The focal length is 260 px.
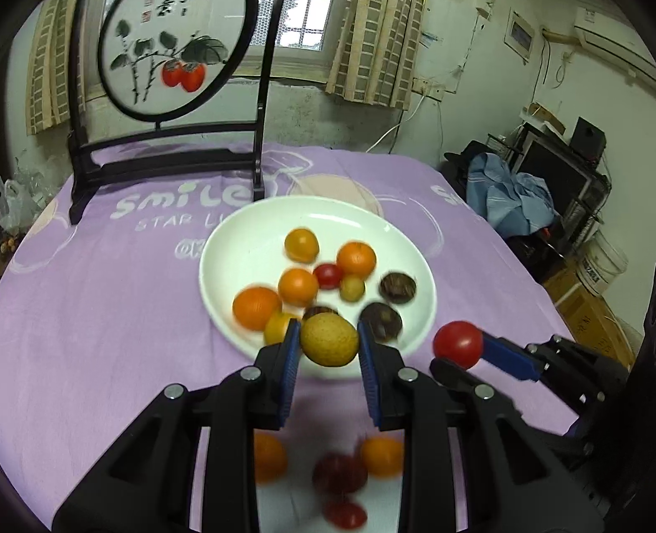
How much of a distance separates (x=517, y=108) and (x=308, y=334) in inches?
70.44

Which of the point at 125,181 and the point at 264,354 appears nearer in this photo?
the point at 264,354

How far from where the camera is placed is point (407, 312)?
268 millimetres

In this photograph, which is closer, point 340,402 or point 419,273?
point 340,402

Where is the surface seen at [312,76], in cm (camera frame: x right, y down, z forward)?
(-5.9, -72.4, 78.3)

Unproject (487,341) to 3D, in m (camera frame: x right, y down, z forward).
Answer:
(0.095, 0.045, 0.127)

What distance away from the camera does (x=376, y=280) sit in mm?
300

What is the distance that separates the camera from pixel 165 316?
0.696ft

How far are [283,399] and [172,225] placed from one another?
0.306 metres

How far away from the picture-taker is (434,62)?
809 mm

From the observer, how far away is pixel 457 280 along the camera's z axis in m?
0.325

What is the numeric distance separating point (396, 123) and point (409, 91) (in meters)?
0.241

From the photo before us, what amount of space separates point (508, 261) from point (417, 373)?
43.4cm

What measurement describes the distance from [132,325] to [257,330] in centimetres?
13.3

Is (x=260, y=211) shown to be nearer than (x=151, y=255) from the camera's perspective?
No

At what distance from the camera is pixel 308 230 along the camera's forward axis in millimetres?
286

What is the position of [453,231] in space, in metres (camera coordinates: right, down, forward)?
(0.215, -0.059, 0.401)

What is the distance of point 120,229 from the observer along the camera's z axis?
0.270 metres

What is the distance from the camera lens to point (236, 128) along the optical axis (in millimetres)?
339

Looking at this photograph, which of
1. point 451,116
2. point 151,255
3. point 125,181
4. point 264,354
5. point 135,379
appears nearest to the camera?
point 264,354

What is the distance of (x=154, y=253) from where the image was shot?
0.258 metres

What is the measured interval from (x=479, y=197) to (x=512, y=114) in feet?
2.672

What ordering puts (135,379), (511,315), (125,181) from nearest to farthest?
(135,379) < (511,315) < (125,181)
